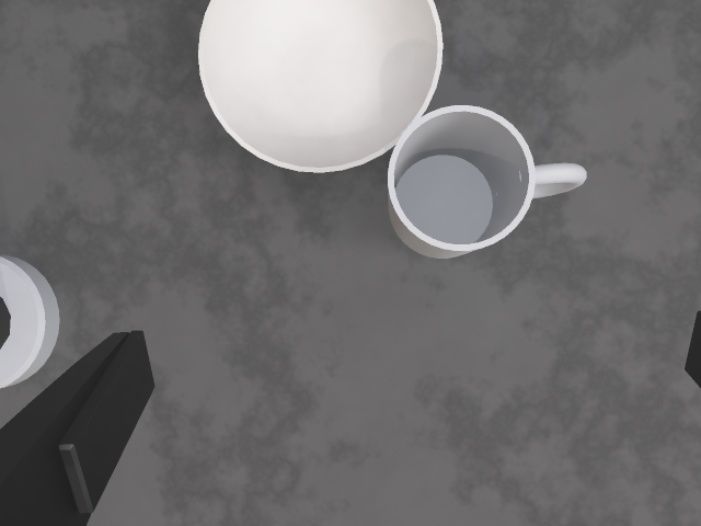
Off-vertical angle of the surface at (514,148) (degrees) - 0 degrees
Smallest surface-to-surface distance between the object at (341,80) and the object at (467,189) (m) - 0.008 metres
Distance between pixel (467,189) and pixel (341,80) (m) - 0.108 metres
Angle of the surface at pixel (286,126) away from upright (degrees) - 55 degrees
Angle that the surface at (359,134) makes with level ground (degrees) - 40 degrees
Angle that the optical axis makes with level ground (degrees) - 86 degrees
